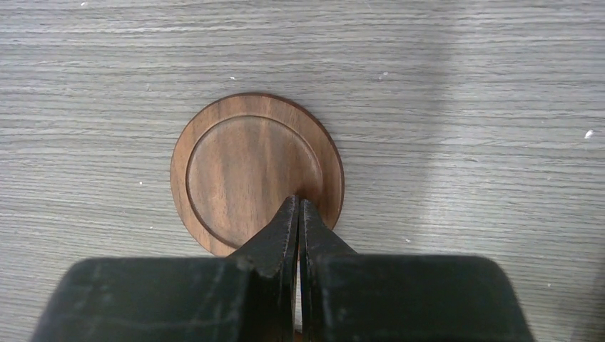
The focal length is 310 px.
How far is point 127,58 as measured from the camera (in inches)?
6.29

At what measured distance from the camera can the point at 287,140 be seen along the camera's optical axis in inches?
5.83

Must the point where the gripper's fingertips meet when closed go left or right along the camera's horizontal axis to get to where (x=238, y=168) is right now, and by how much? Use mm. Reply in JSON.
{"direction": "left", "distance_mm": 30}

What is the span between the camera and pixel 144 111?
0.535 feet

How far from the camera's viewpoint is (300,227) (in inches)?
4.27

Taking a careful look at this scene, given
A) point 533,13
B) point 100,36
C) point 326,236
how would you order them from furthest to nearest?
1. point 100,36
2. point 533,13
3. point 326,236

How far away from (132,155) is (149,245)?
52 mm

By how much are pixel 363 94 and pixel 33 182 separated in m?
0.196

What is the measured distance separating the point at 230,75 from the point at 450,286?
0.146m

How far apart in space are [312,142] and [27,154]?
168 millimetres

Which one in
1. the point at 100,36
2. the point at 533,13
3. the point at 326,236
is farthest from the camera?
the point at 100,36

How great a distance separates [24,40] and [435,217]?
23.6cm

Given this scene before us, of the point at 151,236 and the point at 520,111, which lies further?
the point at 151,236

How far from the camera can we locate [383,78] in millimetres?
144

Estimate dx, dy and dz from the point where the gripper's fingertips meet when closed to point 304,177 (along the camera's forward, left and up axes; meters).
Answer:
(0.000, -0.003, 0.014)

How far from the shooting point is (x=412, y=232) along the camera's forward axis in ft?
0.505

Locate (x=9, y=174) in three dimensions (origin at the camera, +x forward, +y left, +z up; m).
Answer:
(0.182, 0.175, -0.002)

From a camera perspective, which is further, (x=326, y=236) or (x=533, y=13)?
(x=533, y=13)

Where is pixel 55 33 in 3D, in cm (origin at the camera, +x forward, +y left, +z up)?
(16.3, 13.3, 7.4)

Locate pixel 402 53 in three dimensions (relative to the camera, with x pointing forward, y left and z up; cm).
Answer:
(14.1, -4.5, 5.4)

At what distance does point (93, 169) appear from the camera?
0.173 meters

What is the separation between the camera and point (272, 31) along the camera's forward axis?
14.7 cm

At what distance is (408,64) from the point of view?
0.141 metres

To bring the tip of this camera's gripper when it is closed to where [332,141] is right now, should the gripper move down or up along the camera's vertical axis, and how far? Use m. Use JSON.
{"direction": "up", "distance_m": 0.032}

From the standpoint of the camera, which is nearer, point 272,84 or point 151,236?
point 272,84

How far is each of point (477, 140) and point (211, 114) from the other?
12.7 centimetres

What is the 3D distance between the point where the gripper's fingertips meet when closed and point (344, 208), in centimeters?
2.4
